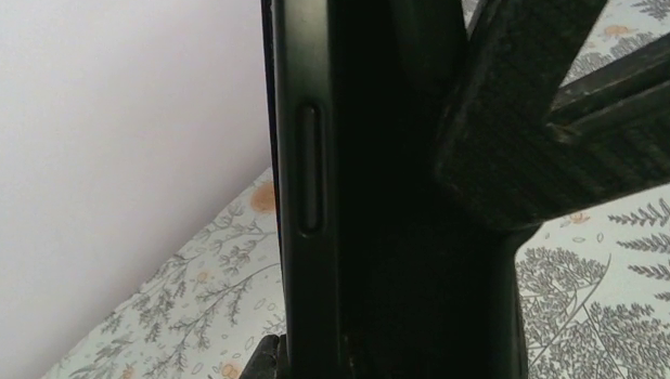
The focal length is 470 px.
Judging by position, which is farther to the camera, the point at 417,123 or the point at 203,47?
the point at 203,47

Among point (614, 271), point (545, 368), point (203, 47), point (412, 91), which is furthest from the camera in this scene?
point (203, 47)

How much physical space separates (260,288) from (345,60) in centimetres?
32.9

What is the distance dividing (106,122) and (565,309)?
343 millimetres

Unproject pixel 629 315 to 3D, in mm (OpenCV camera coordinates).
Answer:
(168, 72, 278)

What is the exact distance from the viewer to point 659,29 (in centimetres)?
40.5

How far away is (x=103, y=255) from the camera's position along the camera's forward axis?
39.6 centimetres

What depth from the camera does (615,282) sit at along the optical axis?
292 mm

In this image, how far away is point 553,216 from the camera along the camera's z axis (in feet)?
0.208

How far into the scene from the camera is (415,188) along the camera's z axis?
0.072 metres

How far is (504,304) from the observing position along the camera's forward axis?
0.077 metres

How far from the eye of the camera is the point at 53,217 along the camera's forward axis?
1.158 feet

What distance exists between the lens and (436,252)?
0.244 ft

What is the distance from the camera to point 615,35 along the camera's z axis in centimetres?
41.8

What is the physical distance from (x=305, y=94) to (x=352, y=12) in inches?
0.60

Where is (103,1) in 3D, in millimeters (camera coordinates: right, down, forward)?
(-160, -130, 312)

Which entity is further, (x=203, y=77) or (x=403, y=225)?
(x=203, y=77)

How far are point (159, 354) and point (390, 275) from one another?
34.7 centimetres

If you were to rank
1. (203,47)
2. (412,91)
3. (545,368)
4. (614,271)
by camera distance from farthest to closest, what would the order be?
(203,47) → (614,271) → (545,368) → (412,91)

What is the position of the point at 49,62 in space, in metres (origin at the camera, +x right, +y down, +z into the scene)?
(-0.195, -0.087, 0.306)

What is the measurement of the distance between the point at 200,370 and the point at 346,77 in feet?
1.092

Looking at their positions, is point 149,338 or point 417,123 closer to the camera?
point 417,123

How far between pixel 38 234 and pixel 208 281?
139mm
